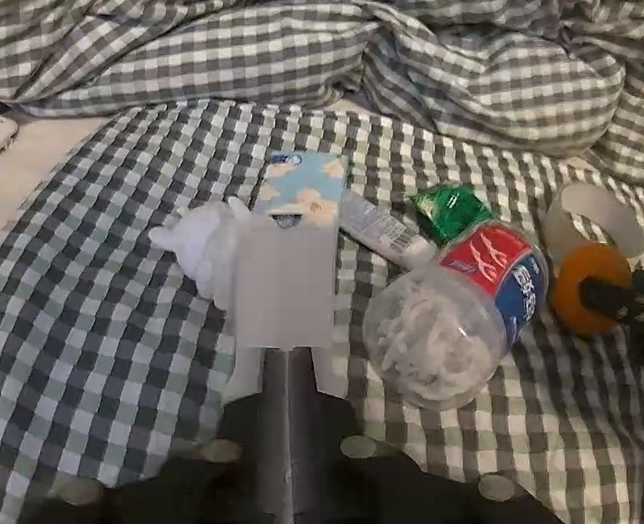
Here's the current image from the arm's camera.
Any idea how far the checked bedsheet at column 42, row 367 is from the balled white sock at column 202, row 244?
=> Roughly 101 mm.
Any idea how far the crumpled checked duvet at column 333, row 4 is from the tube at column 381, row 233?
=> Roughly 197 mm.
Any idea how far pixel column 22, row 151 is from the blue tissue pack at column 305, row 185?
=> Roughly 241 mm.
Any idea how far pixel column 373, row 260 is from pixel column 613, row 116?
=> Roughly 307 mm.
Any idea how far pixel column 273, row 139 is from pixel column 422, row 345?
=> Roughly 202 mm.
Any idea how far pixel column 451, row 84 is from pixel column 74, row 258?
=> Roughly 297 mm.
